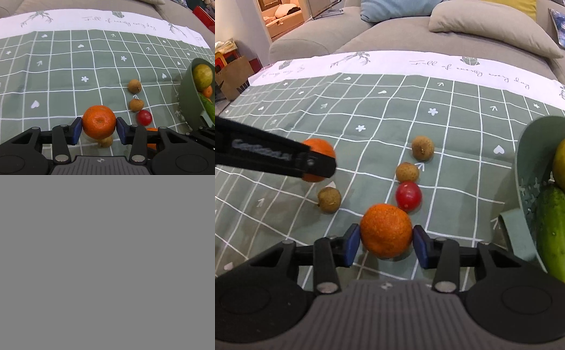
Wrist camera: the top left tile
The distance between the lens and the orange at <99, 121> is 13 centimetres.
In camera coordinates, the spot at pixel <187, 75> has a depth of 24 centimetres.
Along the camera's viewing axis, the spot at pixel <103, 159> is 6 centimetres out.
